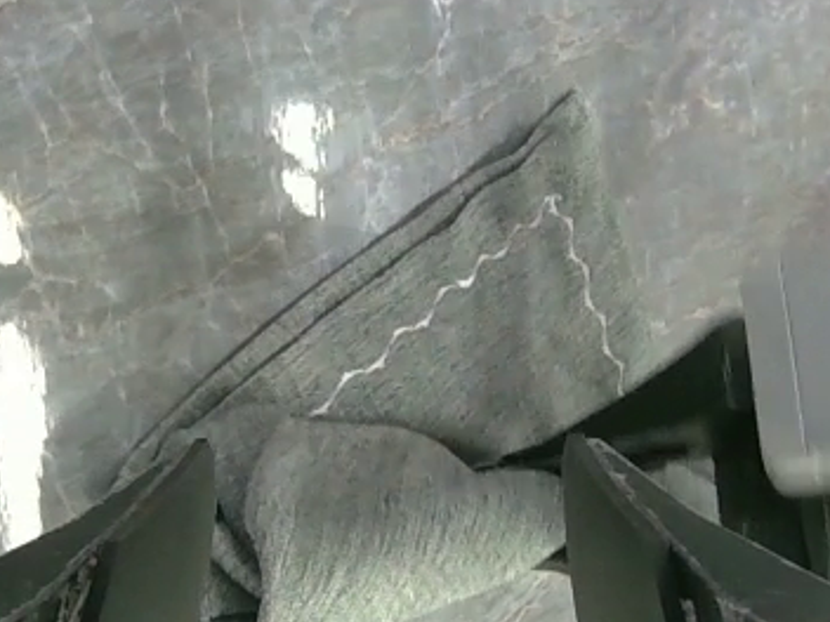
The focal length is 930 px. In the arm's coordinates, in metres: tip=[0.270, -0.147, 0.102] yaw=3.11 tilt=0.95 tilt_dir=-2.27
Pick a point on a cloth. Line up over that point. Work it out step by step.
Cloth: at (482, 326)
Spot straight below the gripper: (127, 370)
Error right in the picture ≈ 0.123 m
Error up in the picture ≈ -0.003 m
Picture right, in the arm's axes = (cos(yaw), sin(yaw)) = (cos(3.11), sin(3.11)) = (-1.000, 0.032)
Picture up, in the arm's axes = (-sin(yaw), cos(yaw)) = (-0.032, -1.000)
Move = error right × picture right + error up × picture up = 0.123 × (-1.000, 0.032) + (-0.003) × (-0.032, -1.000) = (-0.123, 0.007) m
Goal = tip + move = (0.270, -0.147) + (-0.123, 0.007) = (0.147, -0.140) m
Distance to move = √((-0.123)² + 0.007²) = 0.123 m
Already lined up (within 0.02 m)? 0.123 ≥ 0.02, so no
